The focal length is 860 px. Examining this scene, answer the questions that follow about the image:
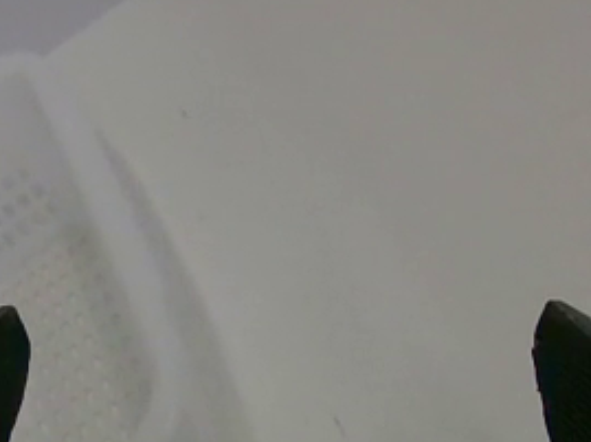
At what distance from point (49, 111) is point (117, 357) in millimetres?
133

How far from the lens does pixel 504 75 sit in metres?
0.45

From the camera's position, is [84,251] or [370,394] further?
[84,251]

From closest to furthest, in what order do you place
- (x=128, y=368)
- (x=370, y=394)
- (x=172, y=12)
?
(x=370, y=394) → (x=128, y=368) → (x=172, y=12)

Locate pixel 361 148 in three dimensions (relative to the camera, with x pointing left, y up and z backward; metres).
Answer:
(-0.035, 0.039, -0.462)

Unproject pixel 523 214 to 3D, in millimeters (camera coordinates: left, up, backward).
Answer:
(-107, 3, -402)

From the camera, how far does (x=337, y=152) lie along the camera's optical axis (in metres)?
0.47

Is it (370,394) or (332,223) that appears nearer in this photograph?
(370,394)

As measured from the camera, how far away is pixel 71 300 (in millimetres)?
484

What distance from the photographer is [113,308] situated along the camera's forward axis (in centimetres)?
46.9

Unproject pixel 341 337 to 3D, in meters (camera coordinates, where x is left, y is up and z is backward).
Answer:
(-0.021, -0.055, -0.403)

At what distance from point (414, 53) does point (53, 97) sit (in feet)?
0.66

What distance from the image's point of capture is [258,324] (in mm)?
425

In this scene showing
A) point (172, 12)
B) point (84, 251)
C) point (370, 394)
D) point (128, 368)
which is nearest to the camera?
point (370, 394)

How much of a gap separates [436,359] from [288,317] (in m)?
0.08

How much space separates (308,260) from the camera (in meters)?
0.43

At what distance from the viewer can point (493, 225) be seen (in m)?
0.40

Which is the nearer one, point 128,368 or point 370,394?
point 370,394

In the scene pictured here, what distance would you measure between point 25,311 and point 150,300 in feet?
0.59

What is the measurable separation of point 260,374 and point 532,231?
145 mm

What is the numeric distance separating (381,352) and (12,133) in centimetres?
23.6

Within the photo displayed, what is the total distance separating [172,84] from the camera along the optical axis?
555mm

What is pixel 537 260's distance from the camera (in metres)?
0.39
